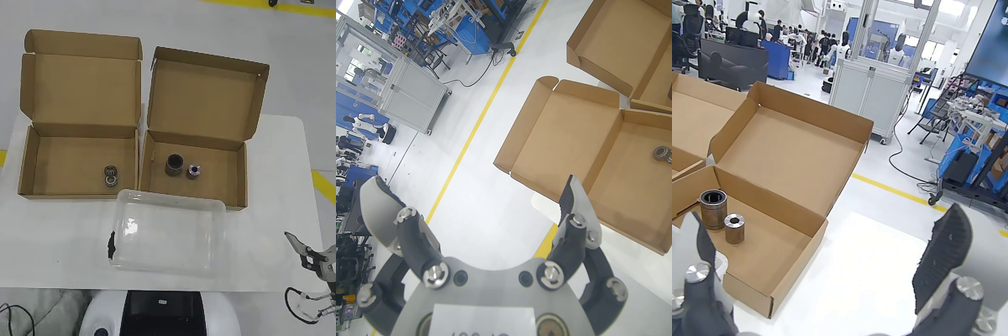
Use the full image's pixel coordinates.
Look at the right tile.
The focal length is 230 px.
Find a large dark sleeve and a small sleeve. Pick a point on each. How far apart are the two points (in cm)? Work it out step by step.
Large dark sleeve: pixel (712, 208), depth ≈ 44.5 cm
Small sleeve: pixel (734, 229), depth ≈ 43.8 cm
Offset in the image plane ≈ 6.0 cm
Depth offset = 44.5 - 43.8 = 0.7 cm
Total distance = √(offset in the image plane² + depth offset²) = √(6.0² + 0.7²) = 6.0 cm
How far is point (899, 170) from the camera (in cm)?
244.7
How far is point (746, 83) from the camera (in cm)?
335.4
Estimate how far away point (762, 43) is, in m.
3.590
